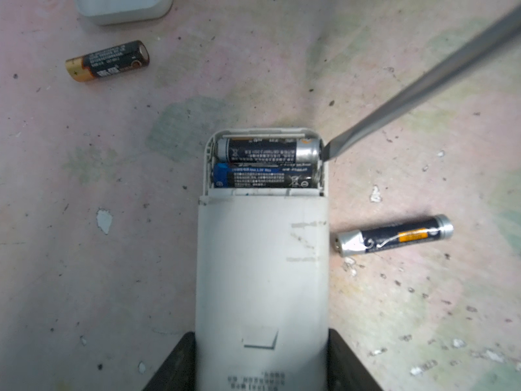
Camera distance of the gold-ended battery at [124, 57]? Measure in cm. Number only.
11.4
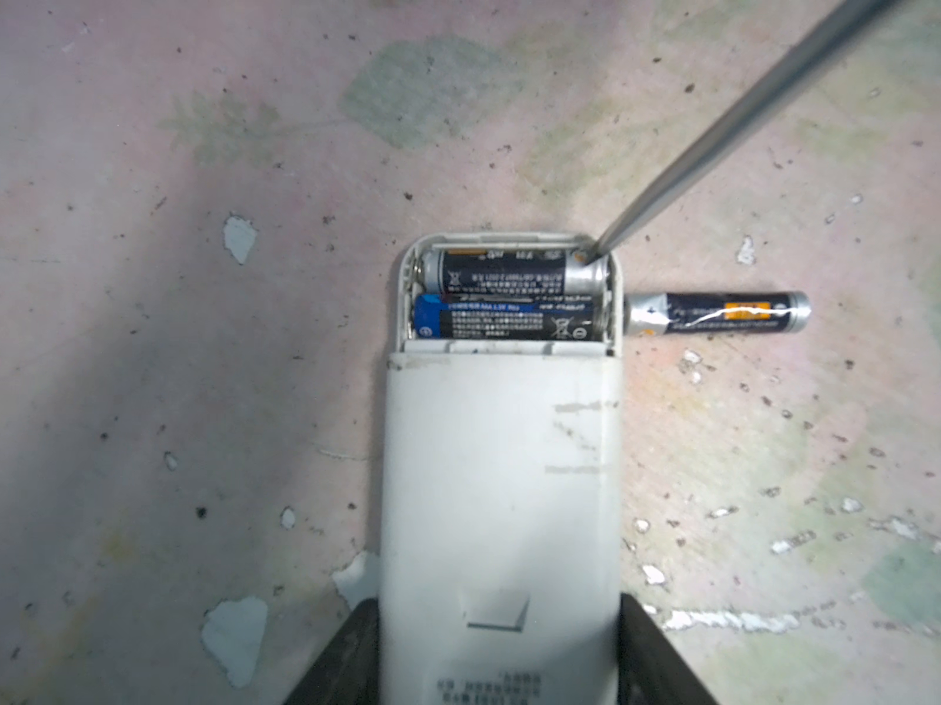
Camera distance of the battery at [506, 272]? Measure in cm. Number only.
9.2
